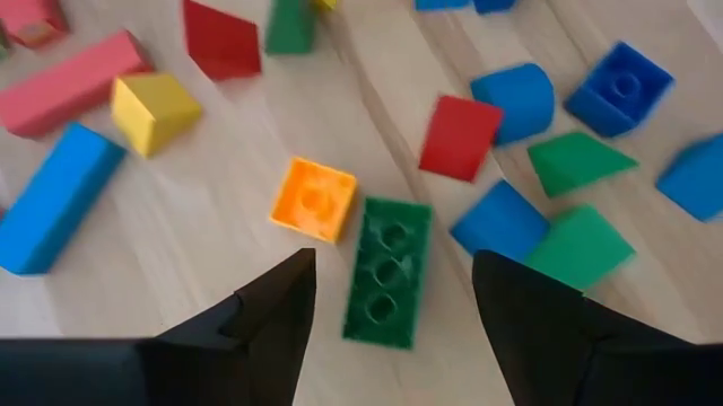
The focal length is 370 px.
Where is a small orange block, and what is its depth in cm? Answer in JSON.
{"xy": [314, 200], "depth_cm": 17.4}
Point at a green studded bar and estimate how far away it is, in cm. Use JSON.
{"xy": [386, 271], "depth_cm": 16.0}
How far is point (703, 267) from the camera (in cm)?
18.0
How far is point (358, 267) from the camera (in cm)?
15.9
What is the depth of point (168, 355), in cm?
3.6
